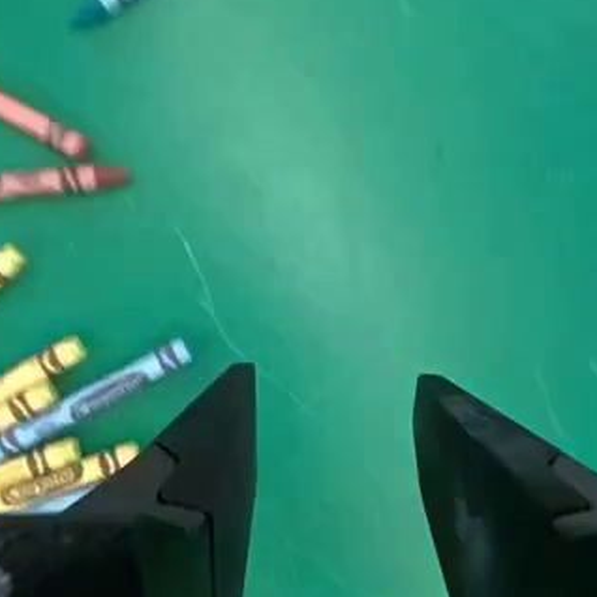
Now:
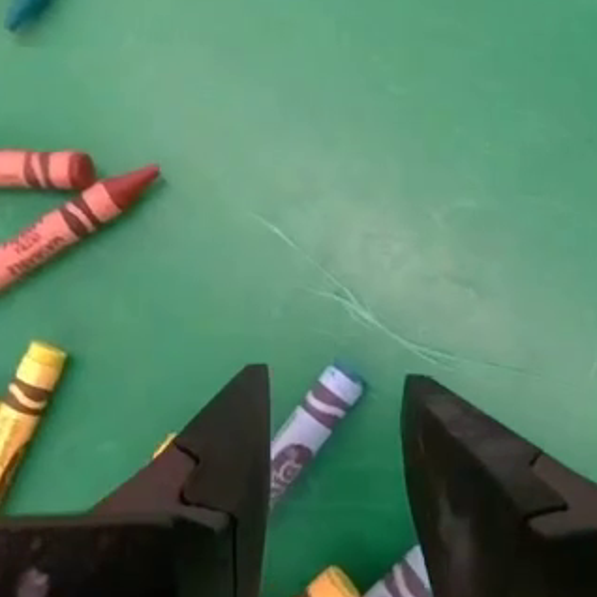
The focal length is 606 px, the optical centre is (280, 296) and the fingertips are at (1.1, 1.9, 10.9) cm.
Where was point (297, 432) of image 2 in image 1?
[146, 366]
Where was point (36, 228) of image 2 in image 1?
[39, 174]
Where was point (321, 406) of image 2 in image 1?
[166, 359]
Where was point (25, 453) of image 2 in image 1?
out of view
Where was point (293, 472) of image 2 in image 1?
[135, 387]
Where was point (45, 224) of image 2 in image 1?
[46, 175]
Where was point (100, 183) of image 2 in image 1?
[92, 164]
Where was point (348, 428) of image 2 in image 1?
[174, 375]
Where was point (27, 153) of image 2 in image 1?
[51, 120]
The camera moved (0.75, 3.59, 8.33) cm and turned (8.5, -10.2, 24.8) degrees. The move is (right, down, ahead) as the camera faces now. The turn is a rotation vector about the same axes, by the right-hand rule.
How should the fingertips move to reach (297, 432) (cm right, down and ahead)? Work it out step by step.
Match in image 1: (146, 366)
Lens distortion: small
With the camera's turn undone = (146, 366) rotated by (-8.5, 10.2, -24.8) degrees = (312, 483)
Parallax in y = 483 - 432 = 51 px
Pixels from centre = 483 - 296 = 187 px
Depth = (focal length * move down - pixels from centre * move ahead) / parallax = (606 * 3.59 - 187 * 8.33) / 51 = (2175.54 - 1557.71) / 51 = 617.83 / 51 = 12.1 cm
Right of the camera = (x - centre x) * depth / focal length = (297 - 280) * 12.1 / 606 = 0.3 cm
Down from the camera = (y - centre y) * depth / focal length = (432 - 296) * 12.1 / 606 = 2.7 cm
From the fingertips = (right, down, depth) - fingertips = (0.3, 2.7, 12.1) - (1.1, 1.9, 10.9) = (-0.8, 0.8, 1.2) cm
Between the fingers? maybe
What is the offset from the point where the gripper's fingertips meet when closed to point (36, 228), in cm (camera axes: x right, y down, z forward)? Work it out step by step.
Match in image 1: (39, 174)
Lens distortion: small
With the camera's turn undone = (39, 174) rotated by (-8.5, 10.2, -24.8) degrees = (147, 350)
Parallax in y = 350 - 228 = 122 px
Pixels from centre = 350 - 296 = 54 px
Depth = (focal length * move down - pixels from centre * move ahead) / parallax = (606 * 3.59 - 54 * 8.33) / 122 = (2175.54 - 449.82) / 122 = 1725.72 / 122 = 14.1 cm
Right of the camera = (x - centre x) * depth / focal length = (36 - 280) * 14.1 / 606 = -5.7 cm
Down from the camera = (y - centre y) * depth / focal length = (228 - 296) * 14.1 / 606 = -1.6 cm
From the fingertips = (right, down, depth) - fingertips = (-5.7, -1.6, 14.1) - (1.1, 1.9, 10.9) = (-6.8, -3.5, 3.2) cm
Between the fingers? no
